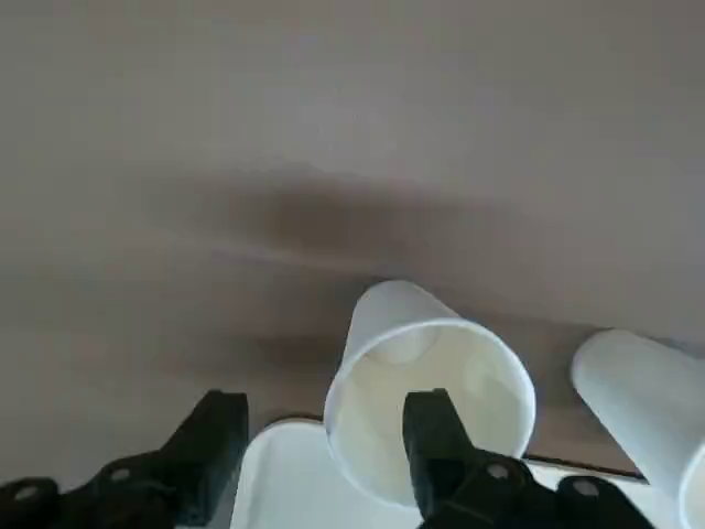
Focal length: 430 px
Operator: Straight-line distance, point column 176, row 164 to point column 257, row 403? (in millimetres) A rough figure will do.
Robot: 151 mm.
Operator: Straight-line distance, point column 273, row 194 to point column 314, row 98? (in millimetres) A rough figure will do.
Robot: 57 mm.
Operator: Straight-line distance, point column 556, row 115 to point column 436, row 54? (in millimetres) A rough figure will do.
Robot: 76 mm.
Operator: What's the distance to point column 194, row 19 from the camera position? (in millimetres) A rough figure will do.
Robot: 221 mm.
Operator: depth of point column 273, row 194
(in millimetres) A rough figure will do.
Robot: 242 mm.
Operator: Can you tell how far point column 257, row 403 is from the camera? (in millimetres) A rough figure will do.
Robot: 268 mm.
